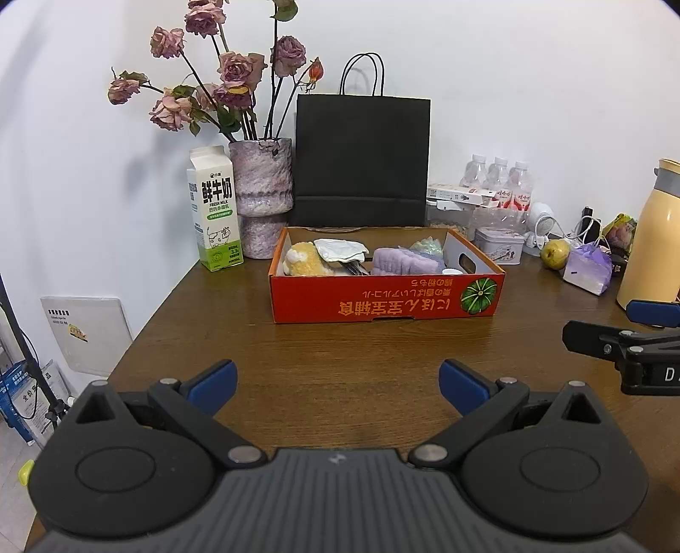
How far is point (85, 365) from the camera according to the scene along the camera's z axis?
889mm

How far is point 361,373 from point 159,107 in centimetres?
48.8

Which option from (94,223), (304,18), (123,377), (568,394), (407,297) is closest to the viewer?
(568,394)

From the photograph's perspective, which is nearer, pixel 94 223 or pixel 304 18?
pixel 304 18

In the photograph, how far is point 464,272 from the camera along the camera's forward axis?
53.1 cm

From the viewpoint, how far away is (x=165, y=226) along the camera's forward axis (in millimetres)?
709

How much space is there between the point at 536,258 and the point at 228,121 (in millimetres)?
753

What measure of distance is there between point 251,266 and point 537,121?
2.555 ft

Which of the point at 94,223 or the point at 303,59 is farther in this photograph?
the point at 94,223

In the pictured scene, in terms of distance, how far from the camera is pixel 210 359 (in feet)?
1.152

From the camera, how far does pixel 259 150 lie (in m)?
0.531

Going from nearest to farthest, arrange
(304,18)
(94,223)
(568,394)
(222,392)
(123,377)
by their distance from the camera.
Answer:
(568,394), (222,392), (123,377), (304,18), (94,223)

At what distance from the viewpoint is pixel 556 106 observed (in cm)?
58.9

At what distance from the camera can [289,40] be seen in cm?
40.1

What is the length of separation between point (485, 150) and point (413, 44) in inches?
11.98

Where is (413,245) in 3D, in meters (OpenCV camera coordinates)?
(0.143, -0.071, 0.585)

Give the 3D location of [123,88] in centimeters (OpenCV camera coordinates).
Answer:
(-38.9, -35.2, 39.1)

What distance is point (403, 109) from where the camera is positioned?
0.517m

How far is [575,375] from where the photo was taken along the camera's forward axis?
306 mm

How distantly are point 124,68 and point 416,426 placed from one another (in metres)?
0.939

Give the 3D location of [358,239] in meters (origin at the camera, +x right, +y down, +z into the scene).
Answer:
(0.040, -0.086, 0.612)

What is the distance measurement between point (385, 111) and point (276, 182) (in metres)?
0.245

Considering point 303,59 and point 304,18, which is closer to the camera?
point 303,59
